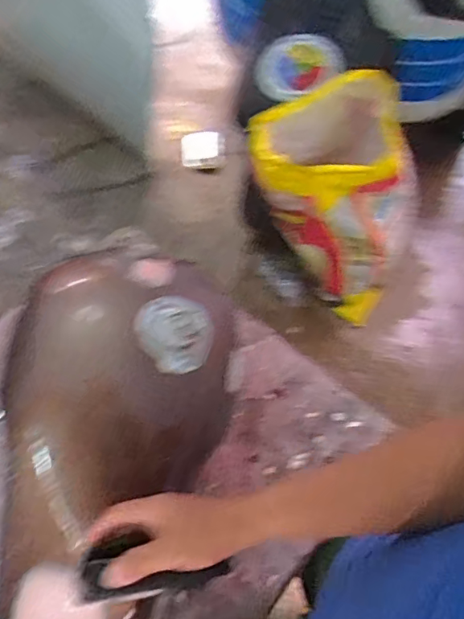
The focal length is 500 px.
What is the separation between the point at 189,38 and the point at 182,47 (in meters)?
0.05

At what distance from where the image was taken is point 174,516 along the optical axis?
1.482ft

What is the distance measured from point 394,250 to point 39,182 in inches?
51.82

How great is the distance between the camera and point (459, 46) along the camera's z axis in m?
1.59

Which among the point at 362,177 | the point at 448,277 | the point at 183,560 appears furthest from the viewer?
the point at 448,277

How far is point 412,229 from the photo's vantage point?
180.5 centimetres

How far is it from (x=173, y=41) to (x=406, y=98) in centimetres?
99.0

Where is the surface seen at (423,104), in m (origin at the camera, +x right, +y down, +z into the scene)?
(0.686, -0.737, 1.814)

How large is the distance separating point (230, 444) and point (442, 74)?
1.54 meters

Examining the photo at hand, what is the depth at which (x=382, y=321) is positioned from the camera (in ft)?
5.76

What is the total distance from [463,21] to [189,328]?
5.659 ft

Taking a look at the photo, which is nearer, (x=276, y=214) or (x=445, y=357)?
(x=276, y=214)

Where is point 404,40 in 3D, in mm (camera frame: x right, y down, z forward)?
(547, -851, 1601)

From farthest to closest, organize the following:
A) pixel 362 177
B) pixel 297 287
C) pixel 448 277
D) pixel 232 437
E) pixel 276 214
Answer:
pixel 448 277
pixel 297 287
pixel 276 214
pixel 362 177
pixel 232 437

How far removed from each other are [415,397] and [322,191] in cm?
83.8

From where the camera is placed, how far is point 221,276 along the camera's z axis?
65.34 inches

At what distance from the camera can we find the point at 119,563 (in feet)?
1.43

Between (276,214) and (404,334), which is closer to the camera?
(276,214)

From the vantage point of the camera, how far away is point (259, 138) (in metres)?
1.37

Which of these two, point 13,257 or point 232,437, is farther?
point 13,257

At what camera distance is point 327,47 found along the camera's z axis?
4.879 feet

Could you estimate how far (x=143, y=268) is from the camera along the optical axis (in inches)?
25.51

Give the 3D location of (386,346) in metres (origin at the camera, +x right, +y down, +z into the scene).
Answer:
(0.532, 0.129, 1.739)
